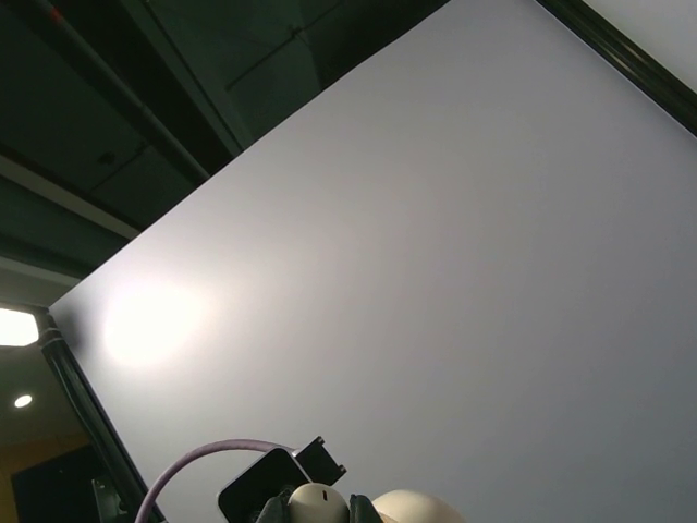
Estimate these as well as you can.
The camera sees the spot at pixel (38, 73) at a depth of 2512 mm.
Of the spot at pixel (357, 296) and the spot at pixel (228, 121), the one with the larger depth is the spot at pixel (228, 121).
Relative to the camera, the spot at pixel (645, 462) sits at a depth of 656 mm.
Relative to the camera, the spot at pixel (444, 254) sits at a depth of 756 mm.
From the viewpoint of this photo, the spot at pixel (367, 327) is 739 mm away.
